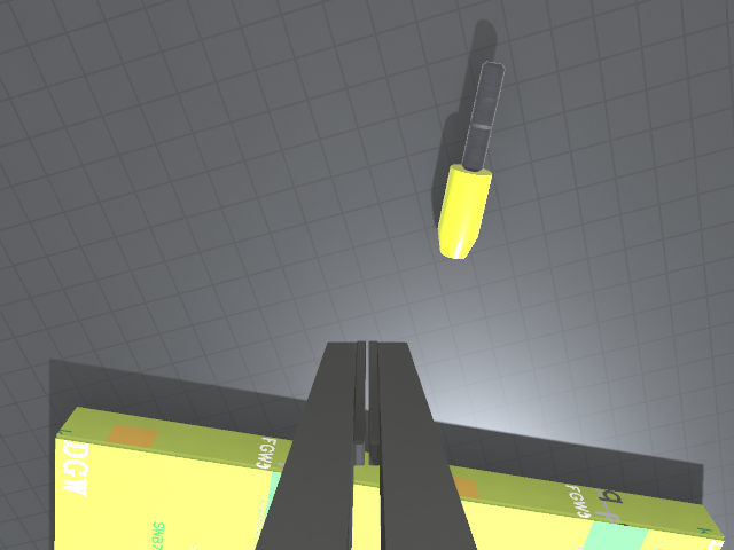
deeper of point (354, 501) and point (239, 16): point (354, 501)
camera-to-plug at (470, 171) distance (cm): 18.3
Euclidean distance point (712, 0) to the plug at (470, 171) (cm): 7.9
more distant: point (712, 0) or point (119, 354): point (119, 354)
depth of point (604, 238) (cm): 20.0
